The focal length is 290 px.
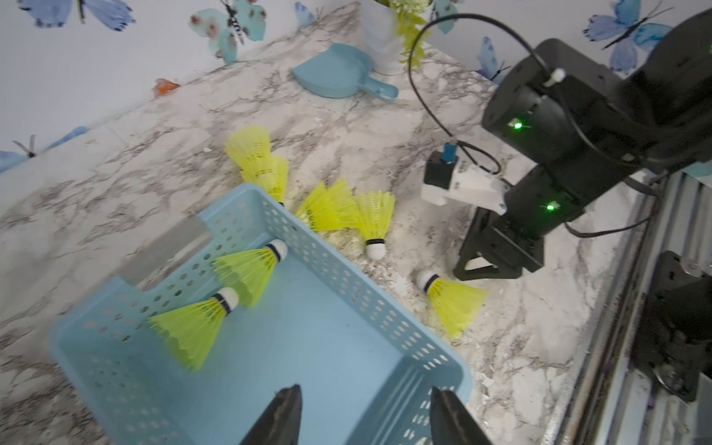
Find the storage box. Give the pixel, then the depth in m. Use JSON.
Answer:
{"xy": [371, 305], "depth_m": 0.298}

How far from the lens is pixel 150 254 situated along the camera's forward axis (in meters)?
0.27

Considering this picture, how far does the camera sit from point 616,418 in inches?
11.90

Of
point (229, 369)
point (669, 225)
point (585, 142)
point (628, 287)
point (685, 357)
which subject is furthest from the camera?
point (669, 225)

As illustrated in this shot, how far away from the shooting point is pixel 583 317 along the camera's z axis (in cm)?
36.2

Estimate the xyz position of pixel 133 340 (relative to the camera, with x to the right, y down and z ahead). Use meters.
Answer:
(-0.226, 0.113, 0.292)

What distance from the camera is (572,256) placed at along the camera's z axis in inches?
16.03

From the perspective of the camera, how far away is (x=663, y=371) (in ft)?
1.06

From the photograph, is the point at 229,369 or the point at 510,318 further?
the point at 510,318

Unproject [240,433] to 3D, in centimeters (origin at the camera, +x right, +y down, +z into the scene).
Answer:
(-11.0, 19.0, 26.7)

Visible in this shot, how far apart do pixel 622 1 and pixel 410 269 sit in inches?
20.93

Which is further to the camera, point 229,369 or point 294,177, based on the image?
point 294,177

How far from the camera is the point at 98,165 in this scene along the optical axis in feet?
1.34

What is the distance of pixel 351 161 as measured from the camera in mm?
458

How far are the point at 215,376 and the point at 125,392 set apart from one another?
0.240 feet

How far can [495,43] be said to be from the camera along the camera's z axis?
2.005 feet

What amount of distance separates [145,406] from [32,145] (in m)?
0.39

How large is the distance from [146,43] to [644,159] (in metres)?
0.60
